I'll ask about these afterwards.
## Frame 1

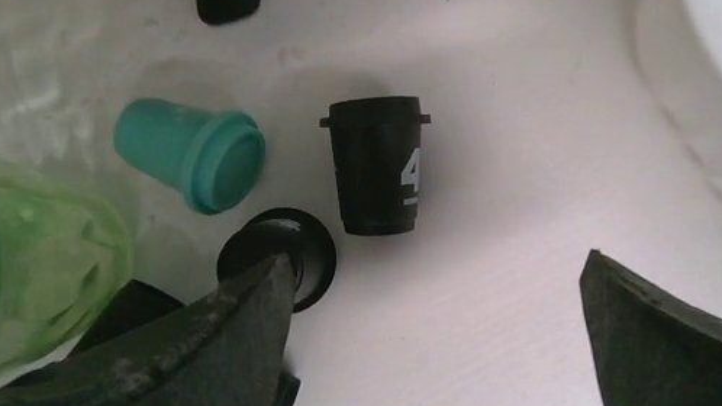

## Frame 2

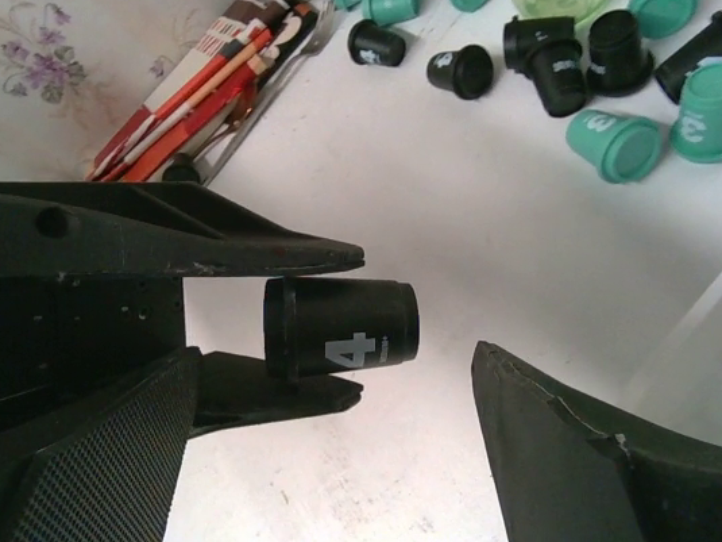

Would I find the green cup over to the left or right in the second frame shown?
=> right
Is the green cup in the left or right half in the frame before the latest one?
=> left
